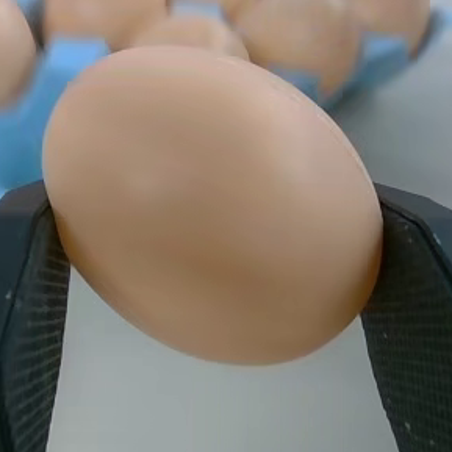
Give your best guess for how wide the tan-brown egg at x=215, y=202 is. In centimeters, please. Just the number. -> 4.9
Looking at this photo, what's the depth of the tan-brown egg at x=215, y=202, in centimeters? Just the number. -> 7.6
